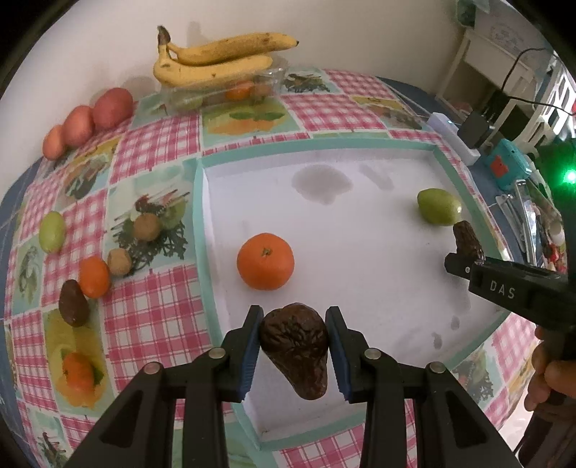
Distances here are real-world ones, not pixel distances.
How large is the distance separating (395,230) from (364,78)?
38.3cm

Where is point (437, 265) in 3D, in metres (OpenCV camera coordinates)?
(0.144, 0.011, 0.183)

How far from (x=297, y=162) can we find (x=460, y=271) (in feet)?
0.62

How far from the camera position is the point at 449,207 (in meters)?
0.17

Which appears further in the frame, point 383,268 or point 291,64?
point 291,64

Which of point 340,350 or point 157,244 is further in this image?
point 157,244

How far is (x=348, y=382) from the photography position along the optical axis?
0.06m

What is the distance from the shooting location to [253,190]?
193 millimetres

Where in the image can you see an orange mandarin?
(265, 260)

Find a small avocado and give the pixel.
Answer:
(73, 303)

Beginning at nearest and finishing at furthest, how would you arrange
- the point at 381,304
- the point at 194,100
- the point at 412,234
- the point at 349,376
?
1. the point at 349,376
2. the point at 381,304
3. the point at 412,234
4. the point at 194,100

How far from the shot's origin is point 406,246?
7.34 inches

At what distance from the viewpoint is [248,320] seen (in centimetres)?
9.7

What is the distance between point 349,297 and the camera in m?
0.16

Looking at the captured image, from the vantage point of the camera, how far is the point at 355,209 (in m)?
0.20

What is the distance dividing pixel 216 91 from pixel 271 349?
11.51 inches

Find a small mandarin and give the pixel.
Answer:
(94, 276)

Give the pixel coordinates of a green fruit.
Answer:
(53,231)

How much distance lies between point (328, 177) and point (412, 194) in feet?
0.32

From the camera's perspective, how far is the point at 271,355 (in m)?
0.10

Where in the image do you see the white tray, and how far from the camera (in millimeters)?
(360, 230), 187 millimeters

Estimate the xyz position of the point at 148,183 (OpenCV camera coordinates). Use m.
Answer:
(-0.150, -0.073, 0.189)
